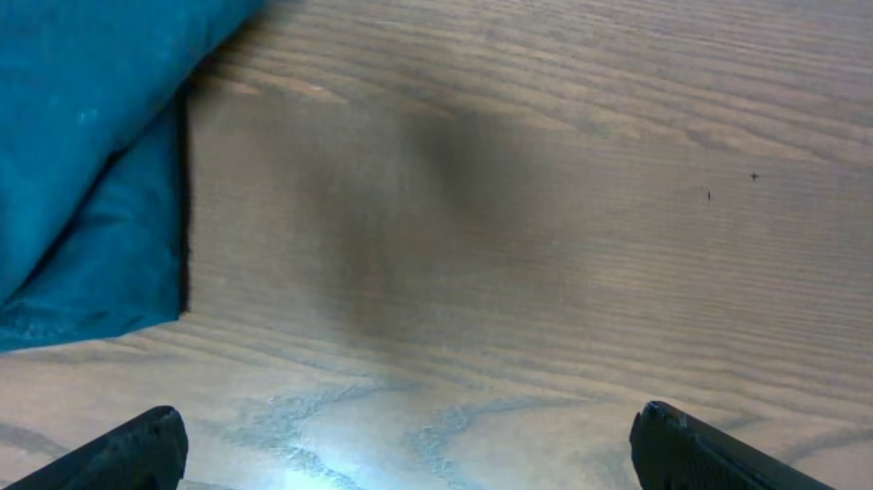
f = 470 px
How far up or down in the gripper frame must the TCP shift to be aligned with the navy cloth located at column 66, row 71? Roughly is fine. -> 6 cm up
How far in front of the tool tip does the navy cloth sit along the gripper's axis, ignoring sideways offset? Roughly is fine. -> Roughly 18 cm
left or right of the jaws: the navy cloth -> Left
